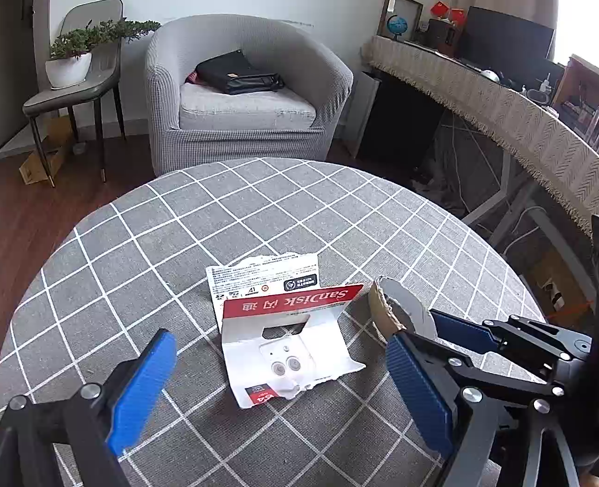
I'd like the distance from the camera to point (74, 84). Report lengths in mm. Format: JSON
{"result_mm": 790}
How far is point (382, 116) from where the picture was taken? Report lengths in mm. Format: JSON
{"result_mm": 1344}
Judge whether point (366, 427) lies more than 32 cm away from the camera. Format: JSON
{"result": false}
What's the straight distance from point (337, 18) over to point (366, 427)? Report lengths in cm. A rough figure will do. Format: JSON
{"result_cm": 165}
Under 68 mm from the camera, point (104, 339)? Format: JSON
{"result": false}
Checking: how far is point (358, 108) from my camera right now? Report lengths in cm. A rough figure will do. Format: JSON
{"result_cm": 141}
